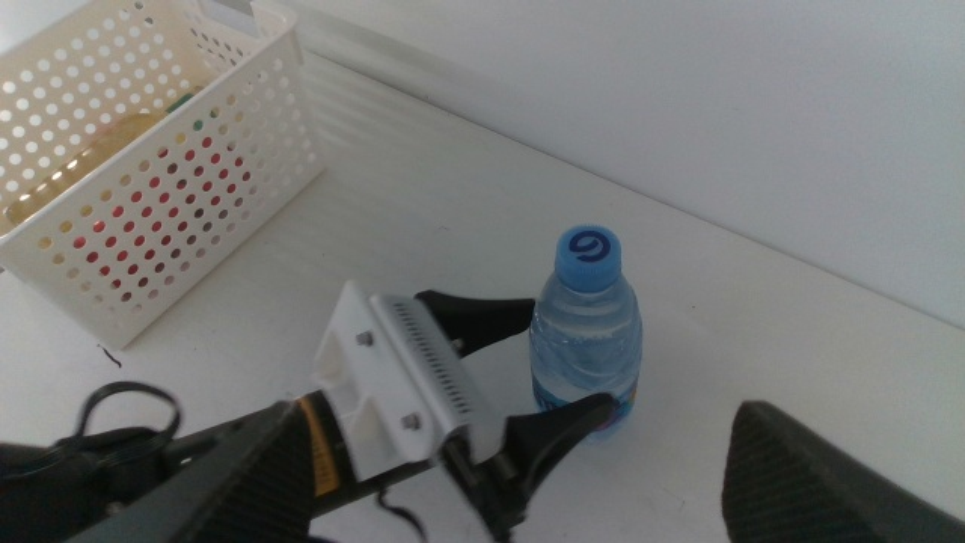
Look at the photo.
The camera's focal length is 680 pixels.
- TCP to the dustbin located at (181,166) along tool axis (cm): 35.5
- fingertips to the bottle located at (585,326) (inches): 9.2
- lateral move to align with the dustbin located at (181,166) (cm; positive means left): +21.0
